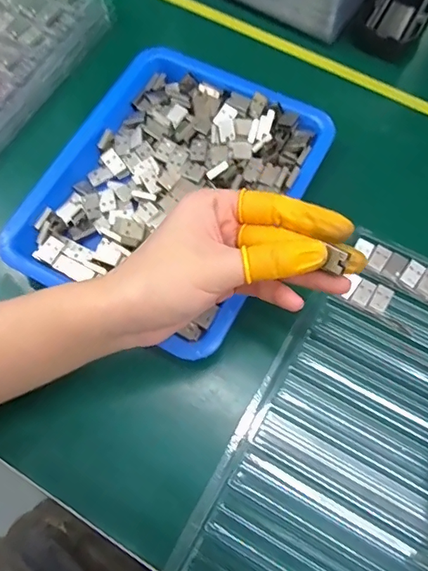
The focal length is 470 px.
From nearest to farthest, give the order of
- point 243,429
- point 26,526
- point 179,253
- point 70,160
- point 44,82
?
point 179,253
point 243,429
point 70,160
point 44,82
point 26,526

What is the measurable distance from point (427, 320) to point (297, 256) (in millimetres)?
142

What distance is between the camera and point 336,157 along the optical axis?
409 mm

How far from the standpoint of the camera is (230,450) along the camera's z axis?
29.9 cm

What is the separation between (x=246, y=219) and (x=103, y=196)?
14.5cm

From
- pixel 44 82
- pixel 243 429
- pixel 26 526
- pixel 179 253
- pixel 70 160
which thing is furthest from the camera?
pixel 26 526

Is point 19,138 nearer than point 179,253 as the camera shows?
No

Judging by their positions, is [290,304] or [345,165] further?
[345,165]

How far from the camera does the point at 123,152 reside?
37.1 cm

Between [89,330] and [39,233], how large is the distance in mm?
129

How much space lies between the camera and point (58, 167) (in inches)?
13.94

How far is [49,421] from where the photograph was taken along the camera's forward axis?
319 mm

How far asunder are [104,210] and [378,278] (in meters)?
0.205

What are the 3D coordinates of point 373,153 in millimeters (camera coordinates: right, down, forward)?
(134, -111, 395)

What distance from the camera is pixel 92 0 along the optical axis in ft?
1.364

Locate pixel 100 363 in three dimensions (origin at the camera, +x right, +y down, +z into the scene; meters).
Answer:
(-0.079, 0.055, 0.333)

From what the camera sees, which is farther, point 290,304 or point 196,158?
point 196,158

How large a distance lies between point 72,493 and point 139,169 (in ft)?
0.750

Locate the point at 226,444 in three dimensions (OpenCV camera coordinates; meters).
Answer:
(0.008, 0.102, 0.301)

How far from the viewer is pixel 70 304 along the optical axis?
256mm

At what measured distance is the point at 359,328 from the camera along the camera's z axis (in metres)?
0.320

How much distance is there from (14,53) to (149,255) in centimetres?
26.5

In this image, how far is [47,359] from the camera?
0.264m
